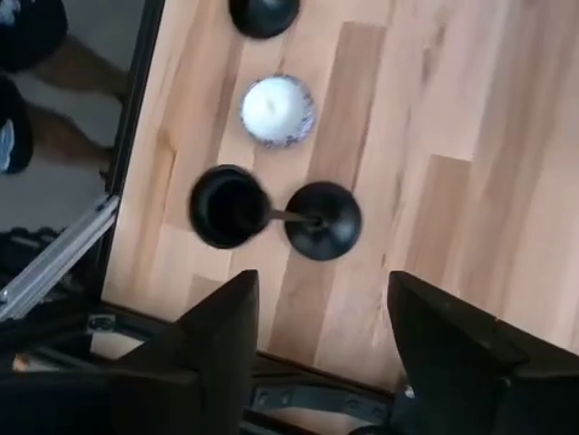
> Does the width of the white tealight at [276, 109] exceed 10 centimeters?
no
